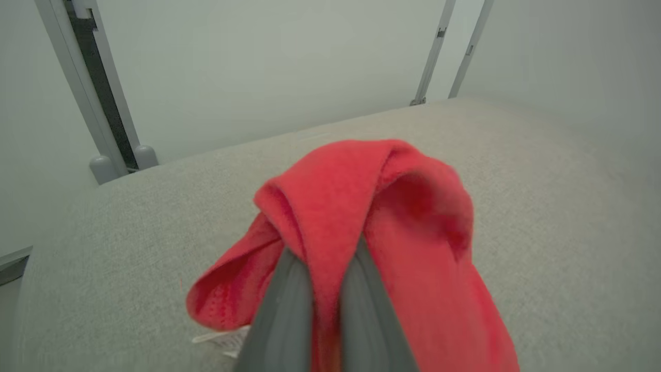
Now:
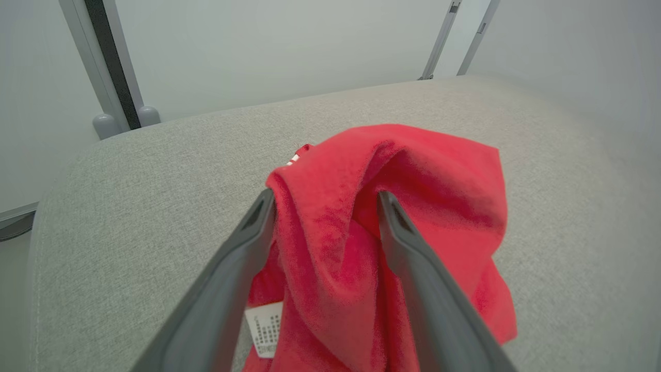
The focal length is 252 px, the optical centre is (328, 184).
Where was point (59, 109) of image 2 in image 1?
[55, 154]
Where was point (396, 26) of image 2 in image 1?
[385, 54]
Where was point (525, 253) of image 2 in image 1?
[528, 293]
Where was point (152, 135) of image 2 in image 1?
[143, 181]
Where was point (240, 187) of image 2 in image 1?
[230, 237]
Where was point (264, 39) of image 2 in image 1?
[256, 75]
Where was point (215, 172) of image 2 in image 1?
[205, 220]
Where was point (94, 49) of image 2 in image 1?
[89, 95]
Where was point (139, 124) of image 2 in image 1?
[135, 163]
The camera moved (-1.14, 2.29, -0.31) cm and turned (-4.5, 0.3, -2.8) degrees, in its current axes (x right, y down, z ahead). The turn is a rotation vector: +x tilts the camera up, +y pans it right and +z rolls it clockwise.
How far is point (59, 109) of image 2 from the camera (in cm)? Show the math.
Same point in image 1: (55, 154)
Lens distortion: too large to triangulate
Depth ≈ 42.7 cm
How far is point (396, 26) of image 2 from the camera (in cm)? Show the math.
Same point in image 1: (385, 54)
Lens distortion: small
Without the rotation = (385, 54) rotated by (4.5, -0.3, 2.8) degrees = (393, 31)
Shift in y = 31 - 26 = 5 px, too small to triangulate
Depth ≈ 78.8 cm
